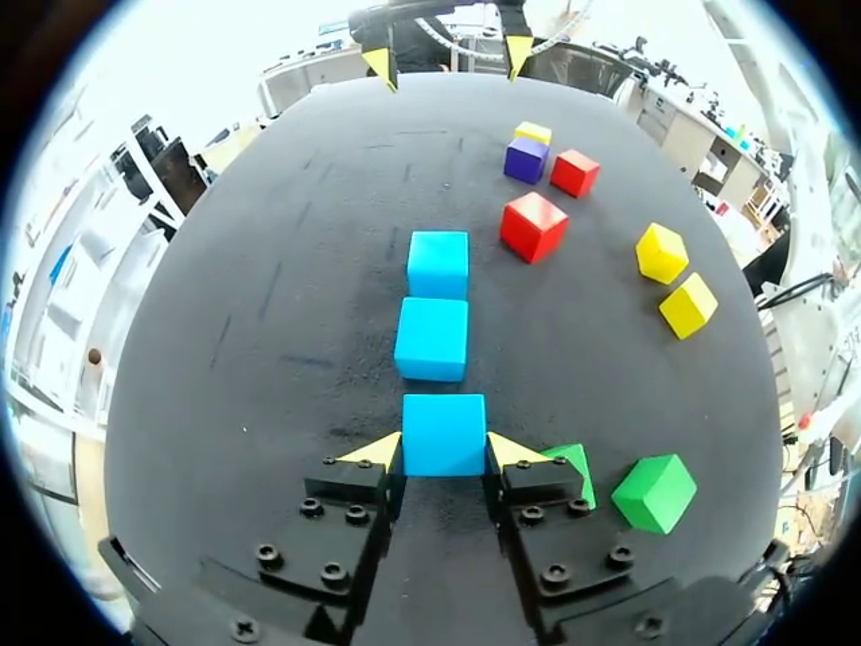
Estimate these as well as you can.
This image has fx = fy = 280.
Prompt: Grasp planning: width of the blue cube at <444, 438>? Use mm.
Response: 30 millimeters

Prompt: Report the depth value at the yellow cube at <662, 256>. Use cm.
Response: 15.0 centimeters

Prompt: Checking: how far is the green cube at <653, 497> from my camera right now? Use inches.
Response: 3.3 inches

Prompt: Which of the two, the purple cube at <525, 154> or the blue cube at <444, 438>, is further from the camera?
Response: The purple cube

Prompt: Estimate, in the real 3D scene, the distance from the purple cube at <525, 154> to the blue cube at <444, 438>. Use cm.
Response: 21.6 centimeters

